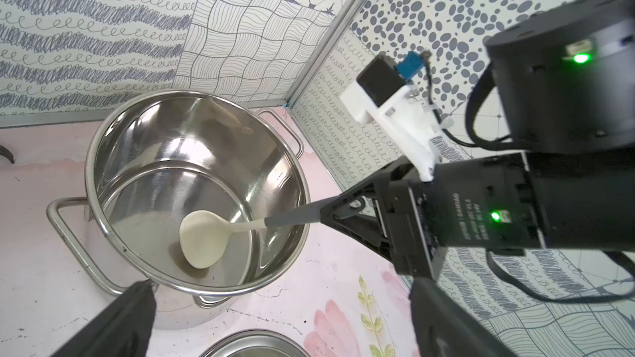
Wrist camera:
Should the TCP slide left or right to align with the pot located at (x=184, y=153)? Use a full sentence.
The pot located at (x=184, y=153) is positioned to the gripper's left.
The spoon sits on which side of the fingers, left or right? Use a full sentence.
From the hand's current position, the spoon is to the left.
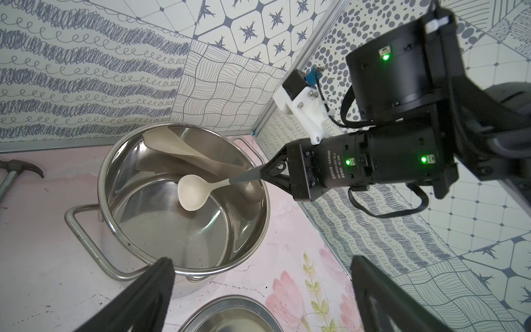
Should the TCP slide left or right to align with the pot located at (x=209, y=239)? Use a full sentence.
The pot located at (x=209, y=239) is positioned to the gripper's left.
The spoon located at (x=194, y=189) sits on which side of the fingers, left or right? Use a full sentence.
From the hand's current position, the spoon located at (x=194, y=189) is to the left.
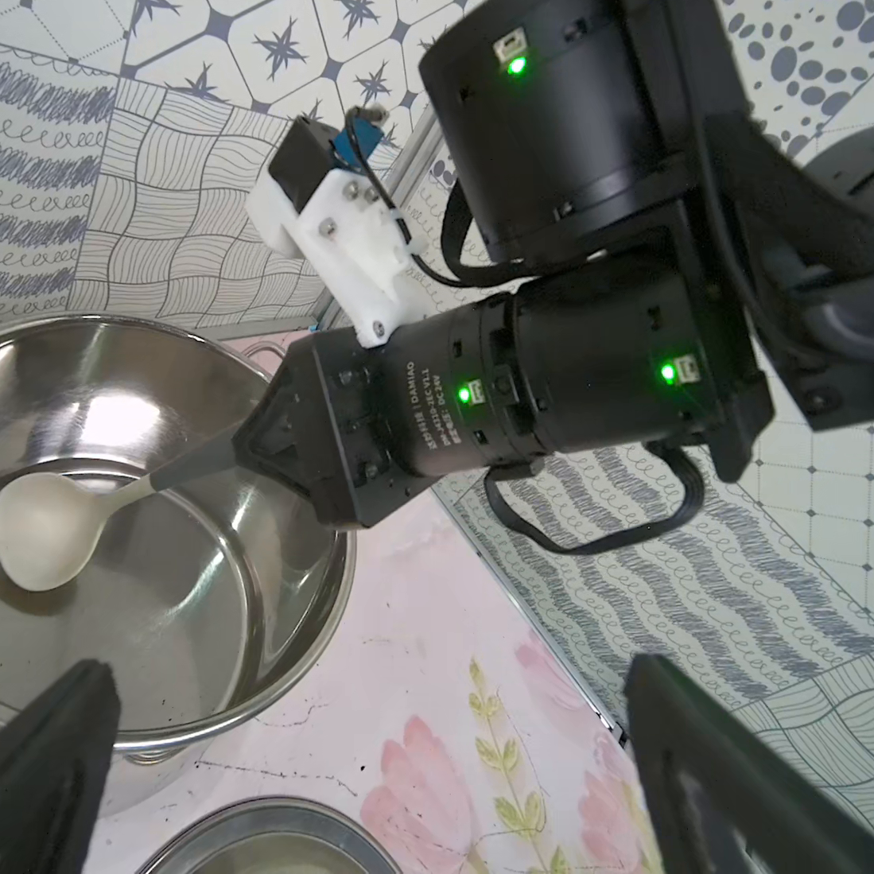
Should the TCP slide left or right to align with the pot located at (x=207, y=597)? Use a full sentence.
The pot located at (x=207, y=597) is positioned to the gripper's left.
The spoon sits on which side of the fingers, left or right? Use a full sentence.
From the hand's current position, the spoon is to the left.
